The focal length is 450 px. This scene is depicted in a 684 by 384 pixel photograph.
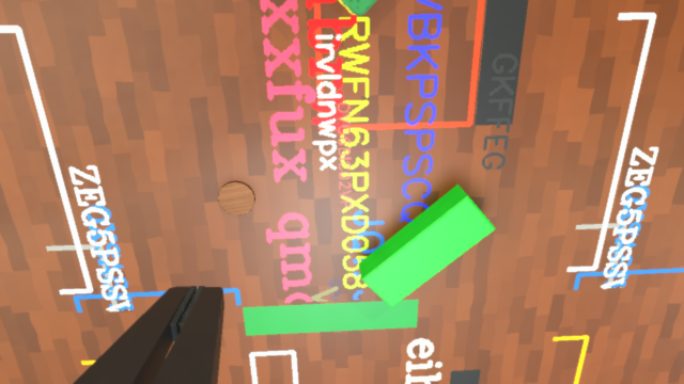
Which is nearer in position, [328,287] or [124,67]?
[124,67]

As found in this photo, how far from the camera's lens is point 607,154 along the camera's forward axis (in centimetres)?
24.9

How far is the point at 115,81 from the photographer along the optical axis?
220 mm

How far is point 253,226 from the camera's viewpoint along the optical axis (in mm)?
254

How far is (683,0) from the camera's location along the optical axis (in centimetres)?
22.0

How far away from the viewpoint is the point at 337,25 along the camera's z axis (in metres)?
0.22

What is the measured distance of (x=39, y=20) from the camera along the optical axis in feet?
0.68

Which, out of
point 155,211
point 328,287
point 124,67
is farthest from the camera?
point 328,287

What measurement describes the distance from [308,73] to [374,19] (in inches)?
1.61

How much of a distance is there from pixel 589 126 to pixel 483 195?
0.07 metres

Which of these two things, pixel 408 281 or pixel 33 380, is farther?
pixel 33 380

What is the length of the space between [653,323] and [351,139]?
240mm

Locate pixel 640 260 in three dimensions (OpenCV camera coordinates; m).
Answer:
(0.185, 0.043, 0.277)

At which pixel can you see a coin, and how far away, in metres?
[236, 197], 0.245 metres

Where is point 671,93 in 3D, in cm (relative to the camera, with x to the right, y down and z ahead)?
(17.5, -5.2, 23.7)

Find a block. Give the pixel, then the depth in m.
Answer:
(424,246), 0.243 m

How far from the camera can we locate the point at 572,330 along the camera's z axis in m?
0.29

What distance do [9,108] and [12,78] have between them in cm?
1.6

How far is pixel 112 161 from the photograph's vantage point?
0.772 feet
